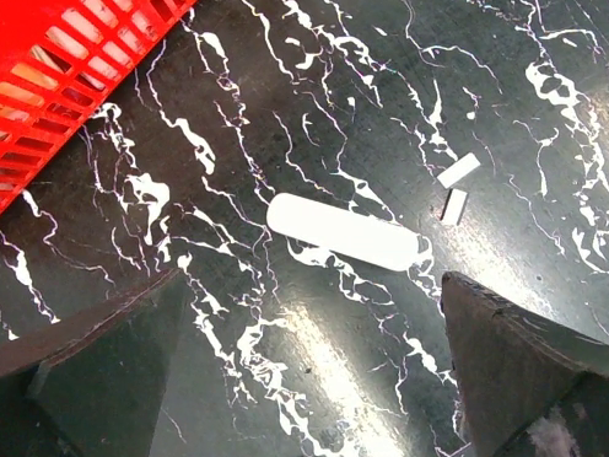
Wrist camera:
Operator: Of the surface at <170, 326> and the surface at <57, 4>, which sits deeper in the scene? Tell me briefly.
Robot: The surface at <57, 4> is farther.
Operator: depth from camera for the surface at <555, 366>
In cm, please. Tell me briefly.
Robot: The camera is 7.8 cm from the surface at <555, 366>.
Operator: Estimate depth: the surface at <259, 313>. In cm, please. Tell me briefly.
Robot: Approximately 36.7 cm.
Operator: Now determine: the surface at <528, 351> or the surface at <173, 50>, which is farther from the camera? Tell me briefly.
Robot: The surface at <173, 50> is farther.
Operator: Estimate how far the surface at <259, 313> lies from the surface at <528, 351> in the physical scene. In cm, please. Tell me briefly.
Robot: The distance is about 29.3 cm.
Operator: Please report the distance between the lens and the surface at <103, 451>. In cm, please. Tell me briefly.
Robot: The surface at <103, 451> sits about 9.6 cm away.
